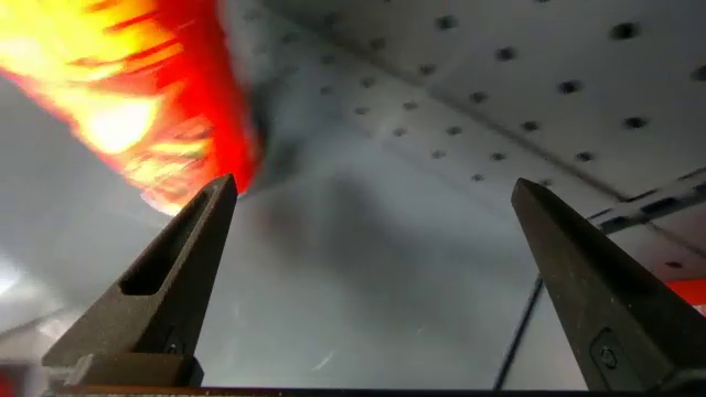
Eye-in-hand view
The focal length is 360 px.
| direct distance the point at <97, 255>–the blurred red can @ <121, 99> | 123 millimeters |
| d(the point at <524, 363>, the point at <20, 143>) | 320 millimeters |
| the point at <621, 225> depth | 177 millimeters |
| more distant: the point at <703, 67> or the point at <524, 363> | The point at <524, 363> |
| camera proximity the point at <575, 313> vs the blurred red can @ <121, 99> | The point at <575, 313> |
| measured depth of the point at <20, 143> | 220 millimeters |
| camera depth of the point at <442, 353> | 188 millimeters |
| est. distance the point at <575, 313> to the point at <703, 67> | 92 millimeters |
